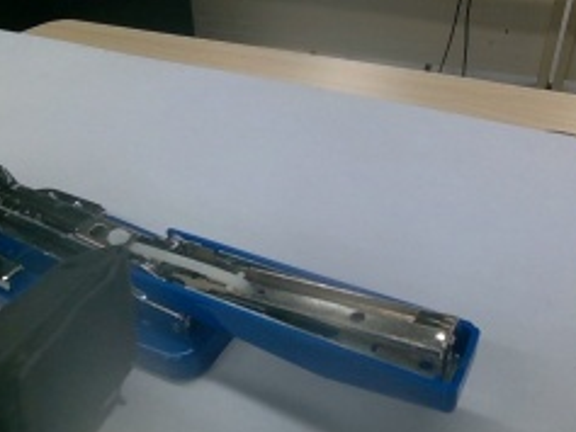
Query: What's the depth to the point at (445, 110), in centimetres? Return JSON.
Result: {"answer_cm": 36.4}
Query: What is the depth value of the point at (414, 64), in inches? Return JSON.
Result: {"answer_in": 56.1}
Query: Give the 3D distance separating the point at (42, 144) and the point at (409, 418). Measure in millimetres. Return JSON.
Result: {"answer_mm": 268}
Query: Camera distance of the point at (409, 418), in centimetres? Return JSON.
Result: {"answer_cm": 16.0}
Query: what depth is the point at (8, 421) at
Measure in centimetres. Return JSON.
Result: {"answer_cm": 6.1}
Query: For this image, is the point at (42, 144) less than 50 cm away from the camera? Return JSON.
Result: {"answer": true}
